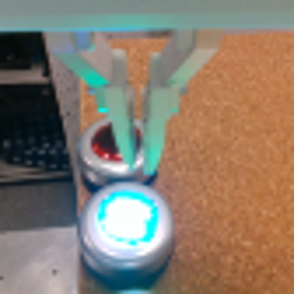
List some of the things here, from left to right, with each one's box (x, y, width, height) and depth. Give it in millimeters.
black keyboard: [0, 84, 70, 98], 1687 mm
silver round push light: [77, 182, 98, 94], 245 mm
silver round push light: [77, 119, 70, 67], 289 mm

